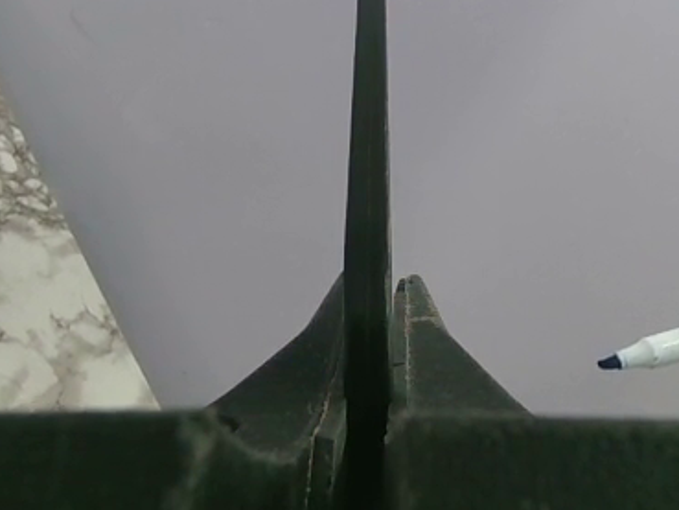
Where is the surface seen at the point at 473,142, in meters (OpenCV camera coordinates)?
(0.130, -0.108, 0.680)

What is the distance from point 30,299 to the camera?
0.610 meters

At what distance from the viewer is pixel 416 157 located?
2.266 ft

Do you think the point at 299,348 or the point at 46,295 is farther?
the point at 46,295

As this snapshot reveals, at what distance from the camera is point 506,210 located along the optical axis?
0.686m

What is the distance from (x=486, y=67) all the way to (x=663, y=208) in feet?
0.715

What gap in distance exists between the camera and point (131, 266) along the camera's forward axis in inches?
29.41

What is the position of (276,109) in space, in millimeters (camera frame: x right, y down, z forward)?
(-60, -143, 708)

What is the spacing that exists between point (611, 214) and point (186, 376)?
17.80 inches

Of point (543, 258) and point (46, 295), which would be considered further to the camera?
point (543, 258)

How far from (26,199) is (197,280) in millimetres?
174

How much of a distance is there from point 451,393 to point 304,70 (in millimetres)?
645

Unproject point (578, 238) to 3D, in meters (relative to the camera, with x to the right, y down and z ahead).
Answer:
(0.232, -0.016, 0.680)

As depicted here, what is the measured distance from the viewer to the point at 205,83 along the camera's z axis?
0.714 metres

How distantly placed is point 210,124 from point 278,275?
0.163 metres

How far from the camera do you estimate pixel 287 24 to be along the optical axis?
69.4 centimetres

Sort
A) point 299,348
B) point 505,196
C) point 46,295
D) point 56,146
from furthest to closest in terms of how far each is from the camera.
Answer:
1. point 56,146
2. point 505,196
3. point 46,295
4. point 299,348

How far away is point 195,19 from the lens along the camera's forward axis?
706 mm

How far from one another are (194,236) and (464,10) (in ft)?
1.134

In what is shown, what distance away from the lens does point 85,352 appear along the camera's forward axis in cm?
65.0

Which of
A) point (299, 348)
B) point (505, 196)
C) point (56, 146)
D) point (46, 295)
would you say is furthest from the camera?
point (56, 146)

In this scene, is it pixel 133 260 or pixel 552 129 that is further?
pixel 133 260

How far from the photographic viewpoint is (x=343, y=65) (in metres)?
0.692
